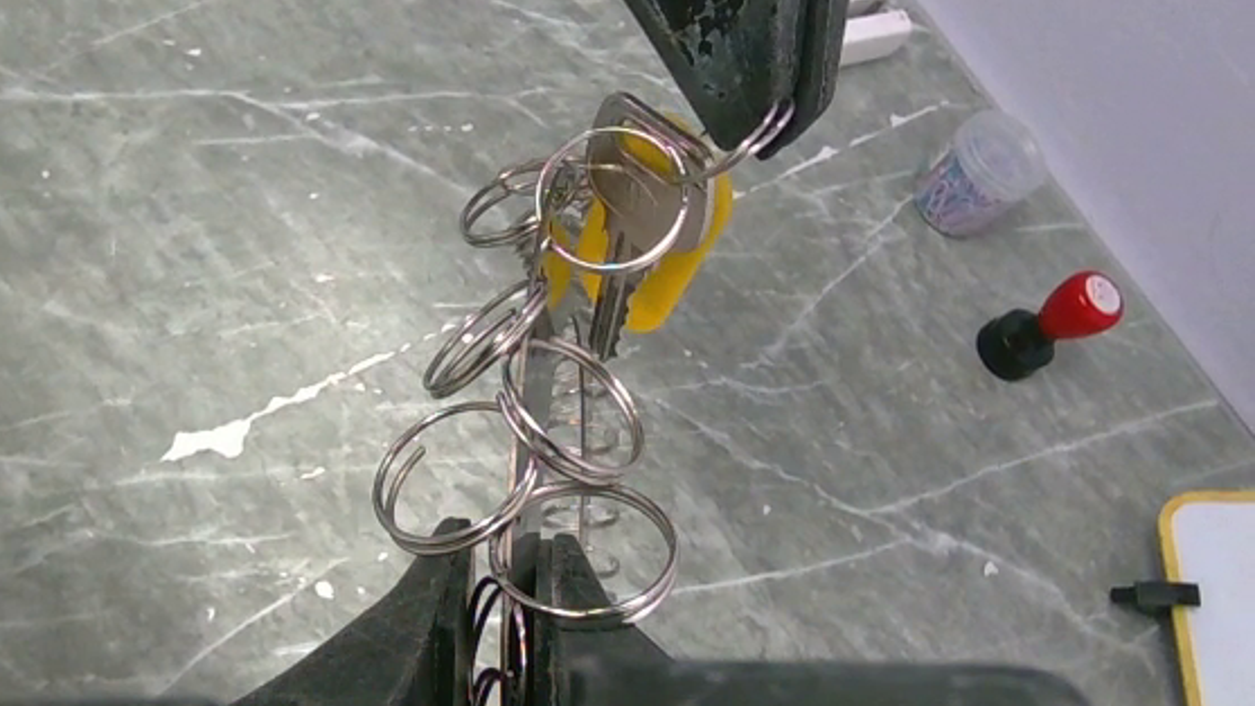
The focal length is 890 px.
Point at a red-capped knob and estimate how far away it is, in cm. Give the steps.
Location: (1087, 305)
Opposite edges: (1068, 279), (1089, 334)
Span in pixels = sqrt((1089 - 1068)^2 + (334 - 279)^2) = 59 px
Real span ≈ 3.3 cm
Depth = focal length * real span / span in pixels = 890 * 3.3 / 59 = 49.8 cm
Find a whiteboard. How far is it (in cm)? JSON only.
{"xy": [1206, 531], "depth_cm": 49.9}
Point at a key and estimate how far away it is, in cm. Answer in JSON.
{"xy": [632, 172], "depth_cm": 14.1}
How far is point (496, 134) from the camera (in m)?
0.49
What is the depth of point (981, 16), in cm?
64.7
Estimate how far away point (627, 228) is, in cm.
14.5
